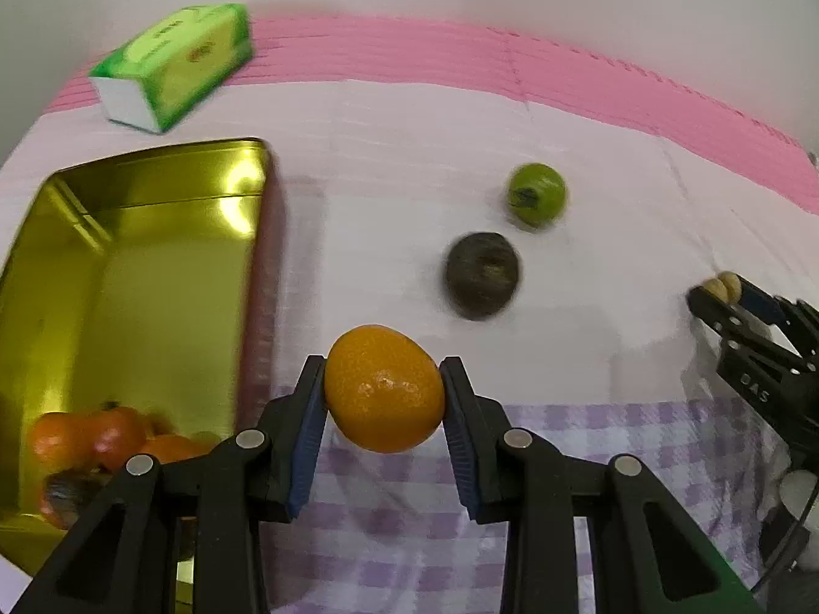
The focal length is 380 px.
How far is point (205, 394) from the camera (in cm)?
16.3
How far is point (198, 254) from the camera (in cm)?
20.0
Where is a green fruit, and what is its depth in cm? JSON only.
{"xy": [535, 189], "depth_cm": 19.5}
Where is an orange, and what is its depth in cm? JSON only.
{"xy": [385, 394], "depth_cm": 9.7}
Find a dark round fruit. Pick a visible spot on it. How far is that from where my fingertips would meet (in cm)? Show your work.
Where the fingertips would meet: pixel (383, 369), depth ≈ 13.1 cm
Dark round fruit: pixel (480, 264), depth ≈ 17.4 cm
Forward = object depth - fingertip depth = 17.4 - 13.1 = 4.3 cm
Right of the fingertips ≈ 4.6 cm
Down from the fingertips ≈ -3.8 cm
Total distance = √(forward² + right² + down²) = √(4.3² + 4.6² + (-3.8)²) = 7.4 cm
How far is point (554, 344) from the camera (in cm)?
18.1
